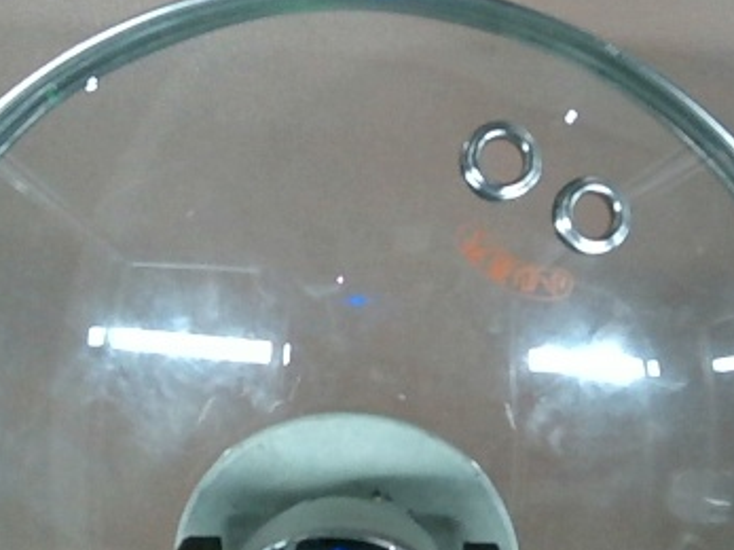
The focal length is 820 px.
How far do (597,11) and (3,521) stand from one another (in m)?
0.285

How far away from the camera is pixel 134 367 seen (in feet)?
0.818

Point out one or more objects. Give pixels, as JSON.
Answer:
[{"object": "glass lid", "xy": [343, 316]}]

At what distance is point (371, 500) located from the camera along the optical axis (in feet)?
0.497

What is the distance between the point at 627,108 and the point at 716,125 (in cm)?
2.0

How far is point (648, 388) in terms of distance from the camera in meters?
0.262

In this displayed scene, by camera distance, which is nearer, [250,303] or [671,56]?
[250,303]

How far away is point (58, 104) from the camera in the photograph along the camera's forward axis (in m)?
0.186

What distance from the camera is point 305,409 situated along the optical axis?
0.854 ft

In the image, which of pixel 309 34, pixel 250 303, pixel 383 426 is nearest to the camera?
pixel 383 426

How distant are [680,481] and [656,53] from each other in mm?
182

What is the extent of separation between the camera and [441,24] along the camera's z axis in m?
0.188

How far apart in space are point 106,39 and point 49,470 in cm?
12.5

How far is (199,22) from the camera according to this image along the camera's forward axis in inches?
7.18

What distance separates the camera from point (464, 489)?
159 mm

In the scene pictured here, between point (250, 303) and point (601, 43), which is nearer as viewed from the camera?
point (601, 43)

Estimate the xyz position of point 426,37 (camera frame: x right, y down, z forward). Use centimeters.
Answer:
(2.1, -8.3, 29.0)

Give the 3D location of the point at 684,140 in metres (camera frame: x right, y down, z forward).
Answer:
(0.073, -0.031, 0.188)
